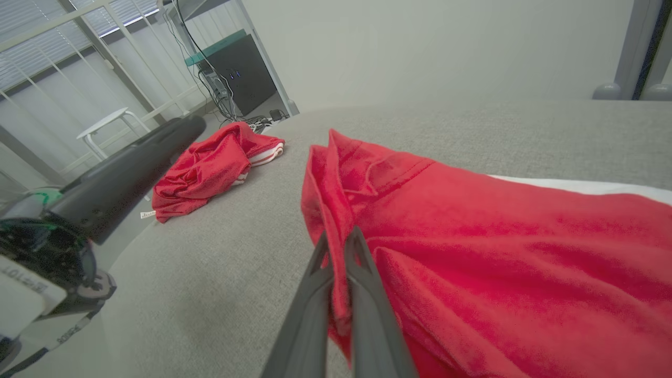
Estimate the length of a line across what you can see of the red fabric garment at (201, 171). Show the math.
Physical size: about 18.6 cm
Endpoints: (152, 201), (265, 135)
Size in the image = sqrt((265 - 152)^2 + (201 - 135)^2) = 131 px
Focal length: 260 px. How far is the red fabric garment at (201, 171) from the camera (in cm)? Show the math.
Depth = focal length * physical size / size in the image = 260 * 18.6 / 131 = 36.9 cm
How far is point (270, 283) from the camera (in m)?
0.215
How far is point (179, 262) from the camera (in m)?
0.298
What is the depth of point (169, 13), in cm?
149.4
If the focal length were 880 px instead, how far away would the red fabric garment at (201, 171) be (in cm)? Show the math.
Depth = focal length * physical size / size in the image = 880 * 18.6 / 131 = 124.9 cm
